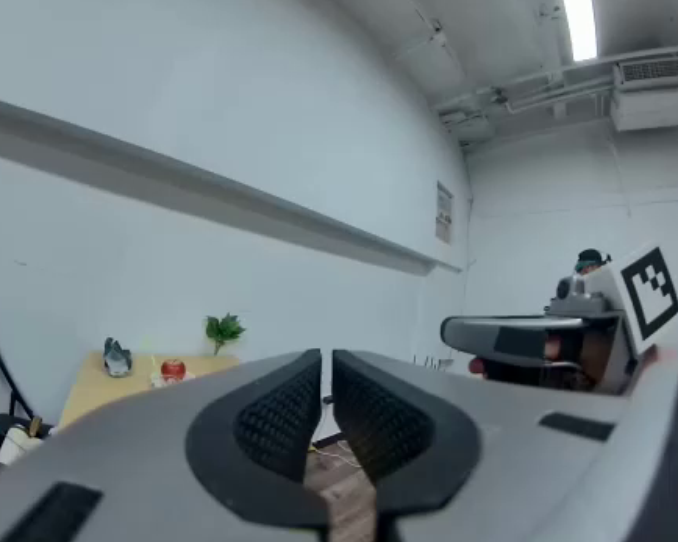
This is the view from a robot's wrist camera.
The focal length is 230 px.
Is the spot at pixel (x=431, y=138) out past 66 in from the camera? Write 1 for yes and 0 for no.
1
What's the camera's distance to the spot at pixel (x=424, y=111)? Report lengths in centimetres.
203.7
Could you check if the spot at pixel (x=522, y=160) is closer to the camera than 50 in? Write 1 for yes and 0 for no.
0
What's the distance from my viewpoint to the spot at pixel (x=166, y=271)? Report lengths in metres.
0.841
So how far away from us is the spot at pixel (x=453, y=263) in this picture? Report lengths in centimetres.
245.0
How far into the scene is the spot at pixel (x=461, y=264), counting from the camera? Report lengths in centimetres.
262.4
